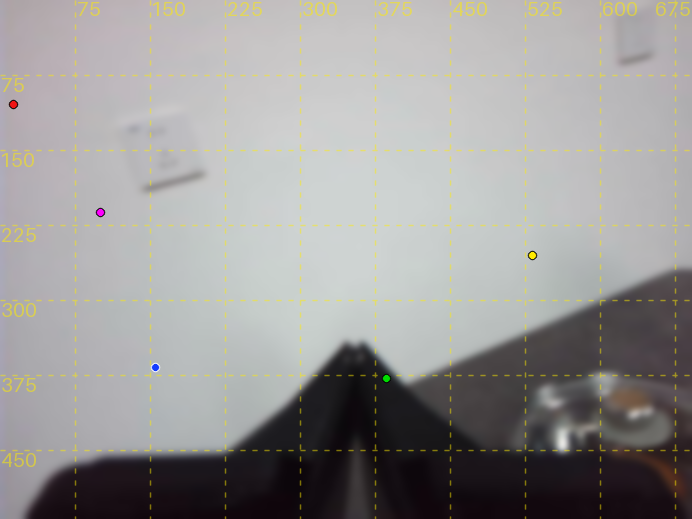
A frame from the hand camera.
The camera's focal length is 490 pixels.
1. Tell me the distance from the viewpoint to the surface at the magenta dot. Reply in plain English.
Measured from the camera, the surface at the magenta dot is 69 centimetres away.
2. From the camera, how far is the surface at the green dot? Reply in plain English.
From where the picture was taken, the surface at the green dot is about 11 centimetres away.
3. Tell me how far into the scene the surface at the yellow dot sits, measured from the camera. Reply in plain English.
Measured from the camera, the surface at the yellow dot is 98 centimetres away.
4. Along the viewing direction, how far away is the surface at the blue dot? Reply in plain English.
In this image, the depth of the surface at the blue dot is roughly 77 centimetres.
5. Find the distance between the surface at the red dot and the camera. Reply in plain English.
The scene depth at the surface at the red dot is 62 centimetres.
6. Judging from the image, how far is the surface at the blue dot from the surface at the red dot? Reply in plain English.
Going straight from the surface at the blue dot to the surface at the red dot covers 41 centimetres.
